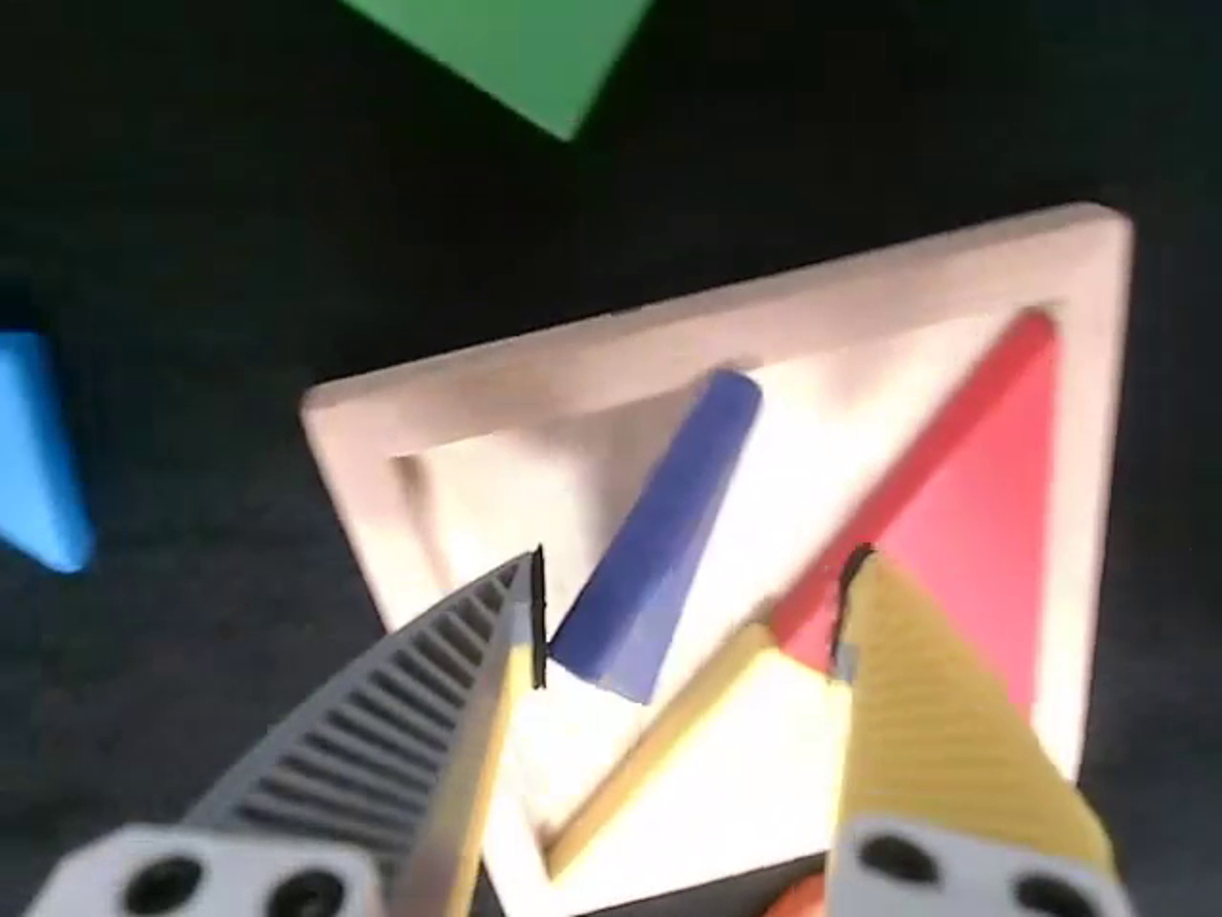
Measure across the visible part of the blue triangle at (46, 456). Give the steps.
Physical span ≈ 3.4 cm
Endpoints: (46, 350), (46, 564)
Span in the image = 564 - 350 = 214 px
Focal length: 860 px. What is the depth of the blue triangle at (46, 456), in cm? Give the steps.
Depth = focal length × physical span / span in the image = 860 × 3.4 / 214 = 13.7 cm
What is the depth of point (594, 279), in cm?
13.5
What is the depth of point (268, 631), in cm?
15.5
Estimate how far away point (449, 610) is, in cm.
11.2
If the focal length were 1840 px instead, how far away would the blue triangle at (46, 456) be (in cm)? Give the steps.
Depth = focal length × physical span / span in the image = 1840 × 3.4 / 214 = 29.2 cm
